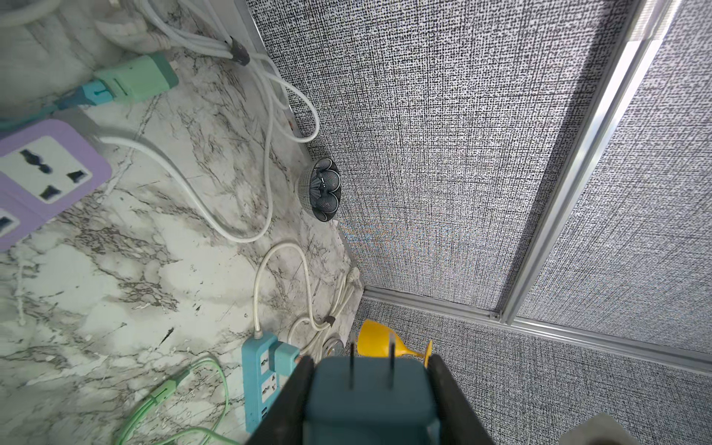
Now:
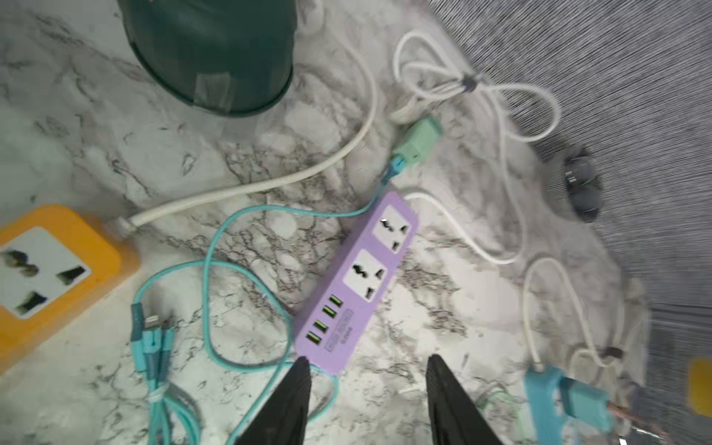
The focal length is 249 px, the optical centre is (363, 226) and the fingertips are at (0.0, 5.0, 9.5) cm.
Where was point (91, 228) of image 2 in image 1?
out of view
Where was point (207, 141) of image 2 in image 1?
out of view
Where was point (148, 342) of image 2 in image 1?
out of view
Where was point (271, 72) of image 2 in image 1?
out of view
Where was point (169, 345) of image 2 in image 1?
out of view
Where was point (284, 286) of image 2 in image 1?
out of view
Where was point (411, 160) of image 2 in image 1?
[121, 95]
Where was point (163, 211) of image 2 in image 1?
out of view
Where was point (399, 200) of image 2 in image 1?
[73, 136]
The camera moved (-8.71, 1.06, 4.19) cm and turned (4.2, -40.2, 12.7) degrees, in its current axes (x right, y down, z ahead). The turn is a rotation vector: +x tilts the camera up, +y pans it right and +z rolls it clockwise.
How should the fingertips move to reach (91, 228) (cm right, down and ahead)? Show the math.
Same point in image 1: out of view, so can't triangulate
Depth by eye ≈ 14.4 cm
Right of the camera = (x - centre x) × depth / focal length = (91 - 363) × 14.4 / 249 = -15.7 cm
Down from the camera = (y - centre y) × depth / focal length = (228 - 226) × 14.4 / 249 = 0.1 cm
Offset = (right, down, depth) - fingertips = (-15.7, 0.1, 14.4) - (0.0, 5.0, 9.5) = (-15.7, -4.9, 4.9) cm
Would closing now pinch that exact spot? no
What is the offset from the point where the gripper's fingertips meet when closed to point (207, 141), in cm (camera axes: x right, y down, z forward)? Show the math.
Same point in image 1: out of view, so can't triangulate
Depth by eye ≈ 19.9 cm
Right of the camera ≈ -12.5 cm
Down from the camera ≈ -6.4 cm
Offset = (right, down, depth) - fingertips = (-12.5, -6.4, 19.9) - (0.0, 5.0, 9.5) = (-12.5, -11.4, 10.4) cm
Would closing now pinch that exact spot? no
